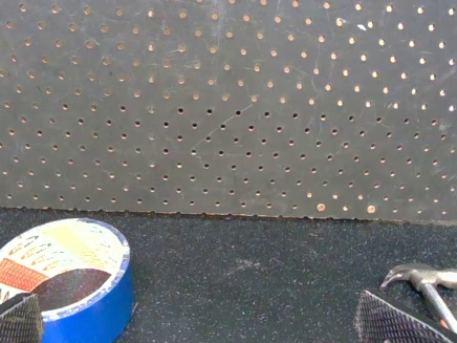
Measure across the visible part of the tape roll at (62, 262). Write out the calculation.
Physical span ≈ 9.5 cm
Edge pixels: (25, 233), (112, 341)
Apparent span = √((112 - 25)² + (341 - 233)²) = 139 px
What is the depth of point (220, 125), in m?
0.308
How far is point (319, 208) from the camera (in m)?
0.342
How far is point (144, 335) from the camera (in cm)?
23.7
